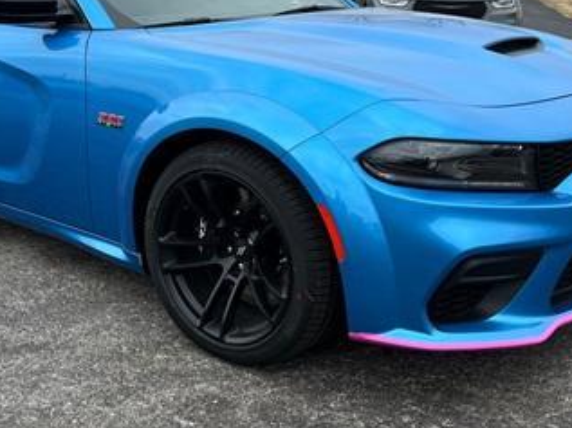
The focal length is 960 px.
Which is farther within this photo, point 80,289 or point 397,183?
point 80,289

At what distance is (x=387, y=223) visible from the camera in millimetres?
2849

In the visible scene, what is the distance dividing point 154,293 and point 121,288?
15 cm

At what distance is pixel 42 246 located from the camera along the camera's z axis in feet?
14.7

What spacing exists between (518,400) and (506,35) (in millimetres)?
1386

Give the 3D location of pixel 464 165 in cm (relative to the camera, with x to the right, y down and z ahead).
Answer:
(52, -14, 288)

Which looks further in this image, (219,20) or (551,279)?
(219,20)

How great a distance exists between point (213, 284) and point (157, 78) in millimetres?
762

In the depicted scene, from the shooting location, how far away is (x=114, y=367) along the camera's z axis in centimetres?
332

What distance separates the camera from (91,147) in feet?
11.6

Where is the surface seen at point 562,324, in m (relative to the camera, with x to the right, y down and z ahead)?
(0.84, 0.34, 3.05)

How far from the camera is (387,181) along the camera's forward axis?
2.86 meters

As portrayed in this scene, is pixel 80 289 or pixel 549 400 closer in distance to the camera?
pixel 549 400

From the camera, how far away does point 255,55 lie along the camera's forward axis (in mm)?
3278

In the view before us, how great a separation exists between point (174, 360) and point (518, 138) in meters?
1.40

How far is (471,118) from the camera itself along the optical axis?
290cm

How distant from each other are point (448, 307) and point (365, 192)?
43 cm

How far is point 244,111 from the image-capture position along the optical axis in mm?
3087

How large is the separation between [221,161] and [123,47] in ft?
2.23

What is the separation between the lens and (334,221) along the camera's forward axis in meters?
2.91

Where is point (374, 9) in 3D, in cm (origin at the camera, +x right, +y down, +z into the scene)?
(39, -92, 433)
